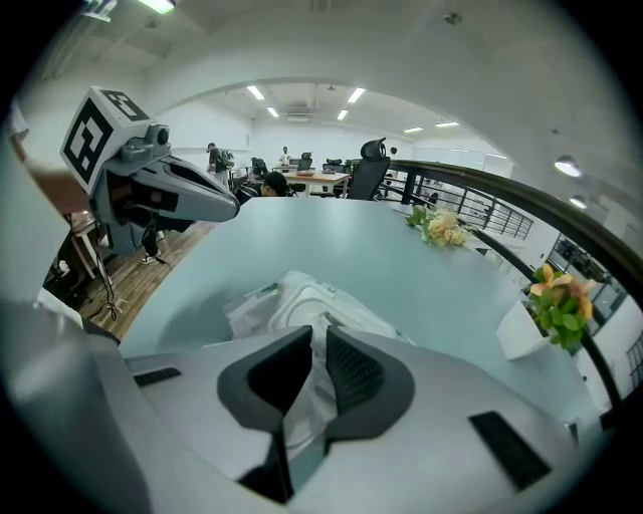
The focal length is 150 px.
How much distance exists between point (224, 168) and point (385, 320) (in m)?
4.169

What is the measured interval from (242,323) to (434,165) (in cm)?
96.3

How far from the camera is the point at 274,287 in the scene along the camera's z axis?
16.3cm

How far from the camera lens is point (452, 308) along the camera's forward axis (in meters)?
0.185

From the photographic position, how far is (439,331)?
0.510 feet

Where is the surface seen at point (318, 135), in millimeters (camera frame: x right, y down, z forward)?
(-141, -4315, 4663)

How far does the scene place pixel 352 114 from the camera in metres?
4.033

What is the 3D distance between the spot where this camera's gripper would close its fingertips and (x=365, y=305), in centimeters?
10.9

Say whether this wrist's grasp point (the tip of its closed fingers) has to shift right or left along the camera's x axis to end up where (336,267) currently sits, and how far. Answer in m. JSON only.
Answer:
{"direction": "right", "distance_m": 0.030}

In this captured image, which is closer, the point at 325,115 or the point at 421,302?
the point at 421,302

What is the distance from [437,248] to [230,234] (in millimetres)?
529

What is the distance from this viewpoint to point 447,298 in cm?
20.3

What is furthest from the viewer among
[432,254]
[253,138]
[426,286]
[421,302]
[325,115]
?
[253,138]

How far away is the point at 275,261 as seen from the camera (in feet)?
0.853

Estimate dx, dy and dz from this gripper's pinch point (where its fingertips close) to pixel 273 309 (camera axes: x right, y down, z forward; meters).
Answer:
(-0.041, 0.001, 0.031)

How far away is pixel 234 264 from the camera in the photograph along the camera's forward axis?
0.244 m

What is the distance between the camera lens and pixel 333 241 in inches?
13.13

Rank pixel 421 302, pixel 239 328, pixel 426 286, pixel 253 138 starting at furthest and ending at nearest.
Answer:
pixel 253 138
pixel 426 286
pixel 421 302
pixel 239 328

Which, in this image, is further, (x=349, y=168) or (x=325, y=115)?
(x=325, y=115)

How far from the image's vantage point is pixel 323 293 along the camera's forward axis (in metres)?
0.141

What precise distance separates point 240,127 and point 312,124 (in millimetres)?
2628

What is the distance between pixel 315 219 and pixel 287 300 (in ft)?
1.090

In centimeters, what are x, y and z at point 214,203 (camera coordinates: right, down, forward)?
(-10.2, -4.8, 12.1)

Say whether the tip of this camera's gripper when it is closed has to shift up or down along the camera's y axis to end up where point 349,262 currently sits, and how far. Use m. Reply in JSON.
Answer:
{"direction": "up", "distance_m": 0.037}

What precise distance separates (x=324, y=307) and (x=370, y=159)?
128.7 cm

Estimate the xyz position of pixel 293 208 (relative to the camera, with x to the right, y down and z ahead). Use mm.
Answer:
(-103, -163, 521)

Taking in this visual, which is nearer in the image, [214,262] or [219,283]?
[219,283]
